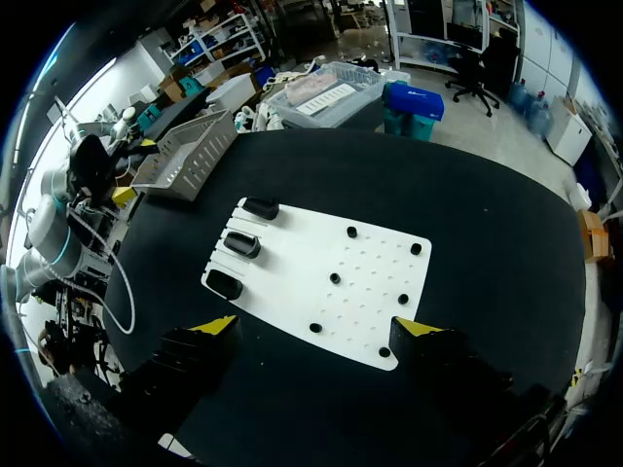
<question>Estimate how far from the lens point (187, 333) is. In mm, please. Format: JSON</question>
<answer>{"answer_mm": 80}</answer>
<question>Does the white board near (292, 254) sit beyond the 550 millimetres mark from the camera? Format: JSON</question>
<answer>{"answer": false}</answer>
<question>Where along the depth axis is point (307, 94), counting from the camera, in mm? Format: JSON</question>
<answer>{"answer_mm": 657}</answer>
